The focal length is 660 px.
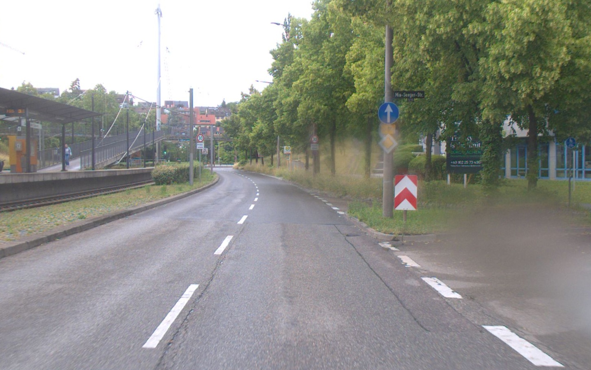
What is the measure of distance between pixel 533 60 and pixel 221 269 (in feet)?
26.8

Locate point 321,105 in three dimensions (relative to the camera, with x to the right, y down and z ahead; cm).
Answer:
(143, -423, 3666)

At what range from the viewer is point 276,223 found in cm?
1927

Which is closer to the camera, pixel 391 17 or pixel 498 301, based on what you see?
pixel 498 301

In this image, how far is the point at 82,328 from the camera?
6265 mm

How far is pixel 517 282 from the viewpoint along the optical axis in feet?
31.8

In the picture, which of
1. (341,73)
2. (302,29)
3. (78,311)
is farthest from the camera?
(302,29)

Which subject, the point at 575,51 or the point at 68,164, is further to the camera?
the point at 68,164

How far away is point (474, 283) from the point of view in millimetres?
9461

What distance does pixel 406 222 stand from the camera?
55.8 feet

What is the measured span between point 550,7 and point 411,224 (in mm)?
6010

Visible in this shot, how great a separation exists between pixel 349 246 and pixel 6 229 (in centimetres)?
739

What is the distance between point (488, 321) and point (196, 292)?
3.51 meters

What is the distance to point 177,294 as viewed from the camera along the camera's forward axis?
8.08 meters

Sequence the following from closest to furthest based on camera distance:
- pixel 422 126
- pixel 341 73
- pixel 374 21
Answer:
pixel 374 21, pixel 422 126, pixel 341 73

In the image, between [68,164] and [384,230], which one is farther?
[68,164]

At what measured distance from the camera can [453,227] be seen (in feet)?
50.6

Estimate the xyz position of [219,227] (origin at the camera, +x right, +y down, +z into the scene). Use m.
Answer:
(-1.98, 1.06, 17.15)

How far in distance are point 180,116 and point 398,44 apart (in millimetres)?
24411

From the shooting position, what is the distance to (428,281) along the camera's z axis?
967 cm

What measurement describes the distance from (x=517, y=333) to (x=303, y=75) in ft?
105

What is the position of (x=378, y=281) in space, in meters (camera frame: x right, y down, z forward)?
(1.20, 1.33, 9.48)

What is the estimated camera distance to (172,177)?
1575 inches
